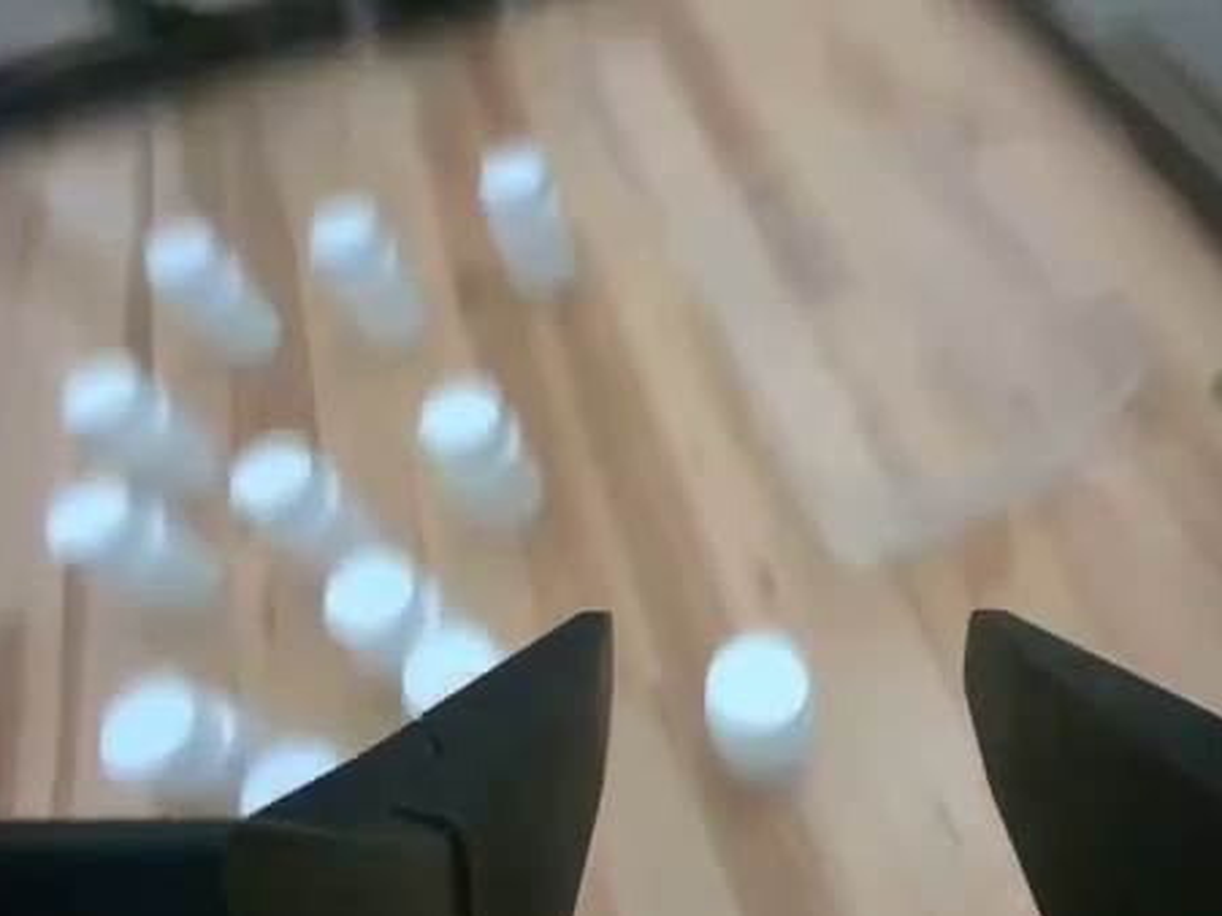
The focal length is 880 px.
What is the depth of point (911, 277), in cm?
47.6
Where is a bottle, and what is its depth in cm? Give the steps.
Location: (136, 432)
Endpoints: (107, 461), (170, 398)
Size in pixels = sqrt((170 - 107)**2 + (461 - 398)**2) = 89 px
True size ~ 4.2 cm
Distance from the camera = focal length * true size / size in pixels = 880 * 4.2 / 89 = 41.5 cm
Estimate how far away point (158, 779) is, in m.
0.31
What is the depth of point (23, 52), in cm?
63.5
